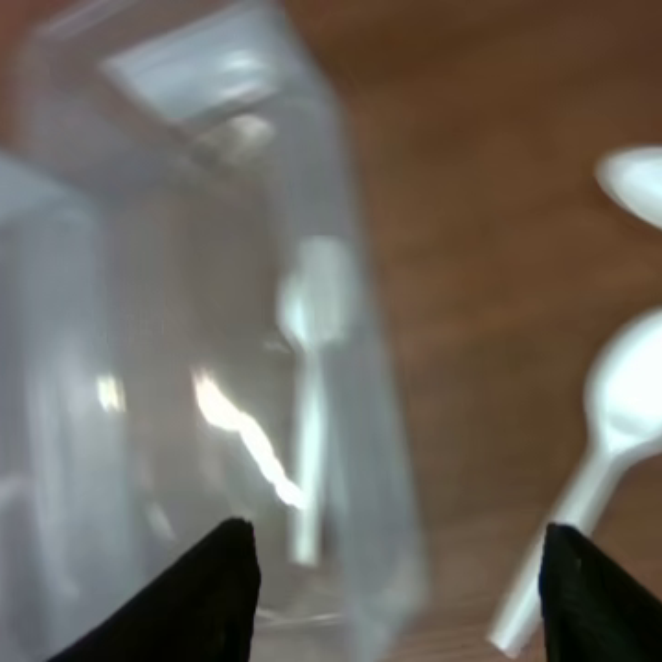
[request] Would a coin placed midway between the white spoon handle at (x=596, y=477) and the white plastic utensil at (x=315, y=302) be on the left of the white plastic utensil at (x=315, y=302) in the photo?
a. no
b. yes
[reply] a
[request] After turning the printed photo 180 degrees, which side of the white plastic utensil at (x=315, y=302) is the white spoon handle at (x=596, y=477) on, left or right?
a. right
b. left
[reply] b
